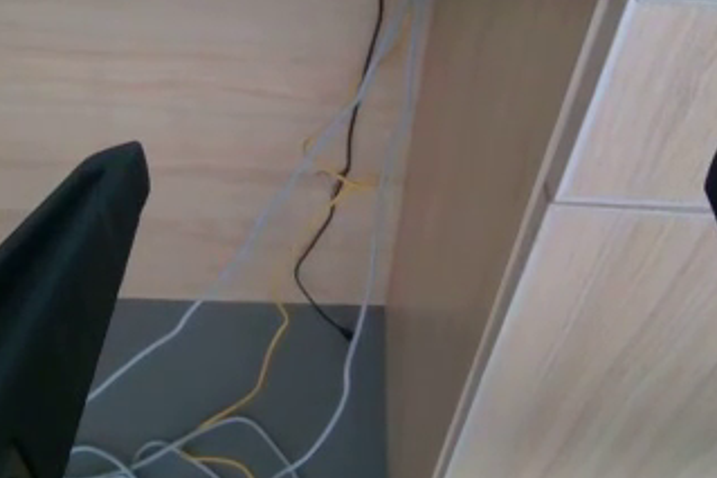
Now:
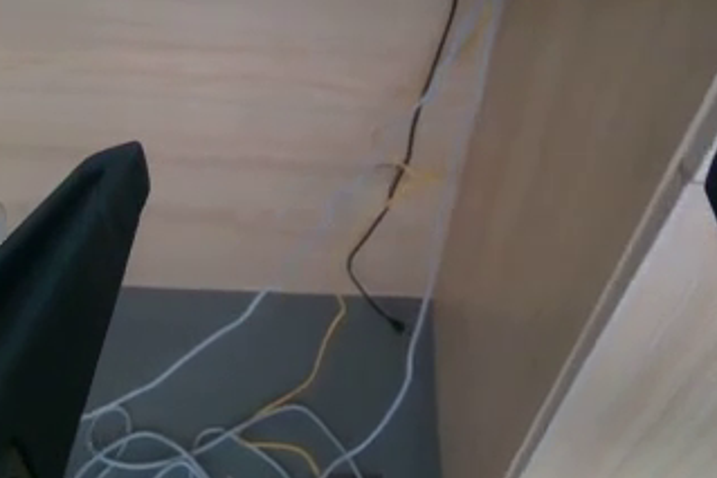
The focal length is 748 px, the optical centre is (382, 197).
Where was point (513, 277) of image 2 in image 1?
[433, 289]
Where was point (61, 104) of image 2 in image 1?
out of view
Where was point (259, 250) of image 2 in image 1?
[204, 258]
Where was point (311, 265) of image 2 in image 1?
[258, 273]
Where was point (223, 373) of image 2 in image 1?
[167, 384]
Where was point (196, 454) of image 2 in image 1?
[135, 469]
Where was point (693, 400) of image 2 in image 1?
[600, 420]
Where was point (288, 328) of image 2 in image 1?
[236, 337]
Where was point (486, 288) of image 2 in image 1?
[416, 299]
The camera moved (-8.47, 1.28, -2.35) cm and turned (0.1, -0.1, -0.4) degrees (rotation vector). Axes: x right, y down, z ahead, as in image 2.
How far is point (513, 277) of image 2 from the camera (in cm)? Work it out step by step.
Same point in image 1: (433, 289)
Lens distortion: small
Corrected for the turn = (433, 289) rotated by (-0.1, 0.1, 0.4) degrees = (434, 291)
Disparity in x = 434 - 513 = -79 px
Pixels from centre = 434 - 382 = 52 px
Depth = (focal length * move right - pixels from centre * move ahead) / disparity = (748 * (-8.47) - 52 * (-2.35)) / (-79) = (-6335.56 - (-122.2)) / (-79) = -6213.36 / (-79) = 78.7 cm
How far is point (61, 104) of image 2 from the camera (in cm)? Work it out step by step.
Same point in image 1: out of view, so can't triangulate
Depth ≈ 100.4 cm
